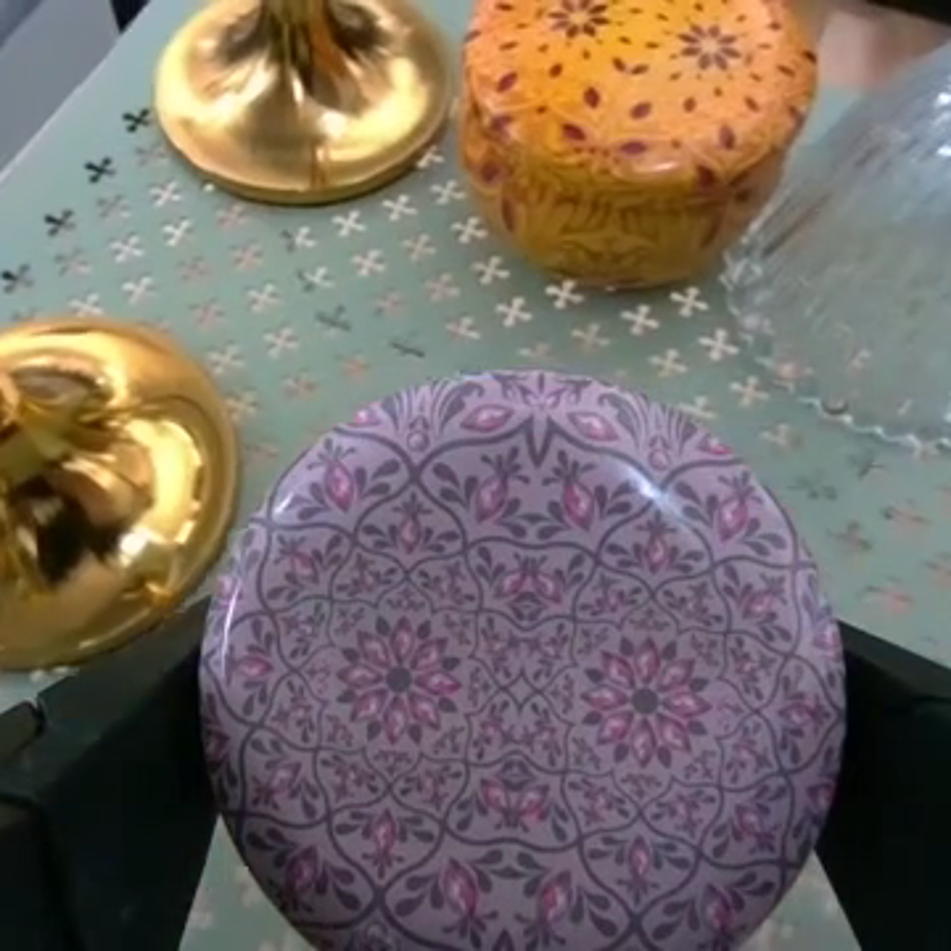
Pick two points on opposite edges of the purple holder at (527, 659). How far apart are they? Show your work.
Real span ≈ 6.1 cm
Edge pixels: (202, 661), (844, 661)
Span in pixels = 844 - 202 = 642 px
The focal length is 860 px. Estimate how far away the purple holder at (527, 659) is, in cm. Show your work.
Depth = focal length · real span / span in pixels = 860 · 6.1 / 642 = 8.2 cm
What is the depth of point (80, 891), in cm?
6.6
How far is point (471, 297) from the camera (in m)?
0.17
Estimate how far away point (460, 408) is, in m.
0.08
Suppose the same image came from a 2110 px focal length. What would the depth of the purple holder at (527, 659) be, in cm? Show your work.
Depth = focal length · real span / span in pixels = 2110 · 6.1 / 642 = 20.0 cm
